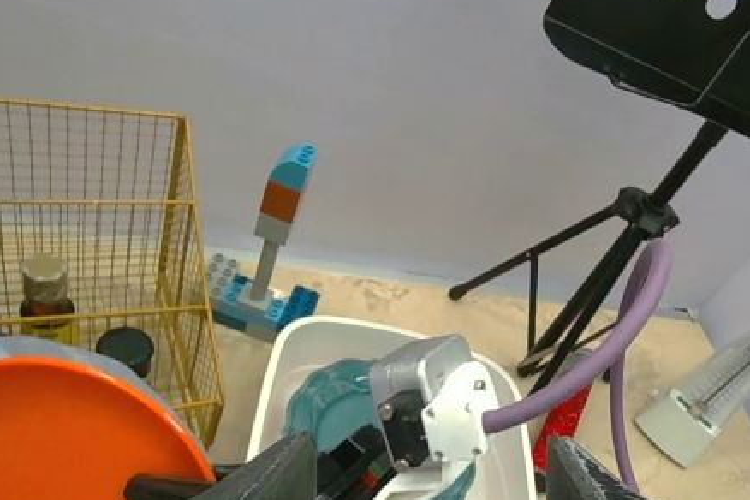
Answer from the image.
Query: Whether the orange plate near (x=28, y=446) is to the gripper's right. (Y/N)
Result: N
Query: Tool tip moves 200 mm along its heading. Still short of the orange plate afterwards? (Y/N)
Result: N
